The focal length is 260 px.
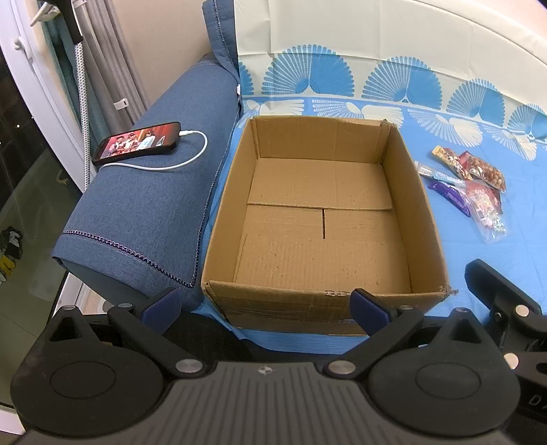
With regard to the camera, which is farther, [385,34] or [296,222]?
[385,34]

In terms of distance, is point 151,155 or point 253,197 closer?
point 151,155

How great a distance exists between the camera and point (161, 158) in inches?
14.43

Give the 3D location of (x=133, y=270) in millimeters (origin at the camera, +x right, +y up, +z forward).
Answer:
(-166, -57, 273)

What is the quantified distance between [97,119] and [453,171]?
1040mm

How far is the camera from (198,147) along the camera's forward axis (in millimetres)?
404

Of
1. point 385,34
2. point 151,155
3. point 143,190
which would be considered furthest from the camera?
point 385,34

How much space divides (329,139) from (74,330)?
0.488 meters

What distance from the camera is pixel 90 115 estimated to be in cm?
63.9

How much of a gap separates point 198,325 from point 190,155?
26.1 cm

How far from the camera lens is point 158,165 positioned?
357 millimetres

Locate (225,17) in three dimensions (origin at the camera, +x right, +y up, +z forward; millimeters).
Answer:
(-125, 556, 534)

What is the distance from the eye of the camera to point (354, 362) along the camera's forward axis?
6.0 centimetres

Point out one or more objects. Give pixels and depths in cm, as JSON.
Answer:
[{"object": "purple packet", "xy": [451, 196], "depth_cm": 45.0}, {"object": "phone", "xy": [137, 143], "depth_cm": 36.9}, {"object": "blue sofa armrest", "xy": [141, 210], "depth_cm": 31.3}]

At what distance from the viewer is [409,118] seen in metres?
0.635

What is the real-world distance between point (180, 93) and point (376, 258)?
0.528m

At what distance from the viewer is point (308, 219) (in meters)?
0.427

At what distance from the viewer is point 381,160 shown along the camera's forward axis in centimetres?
48.3
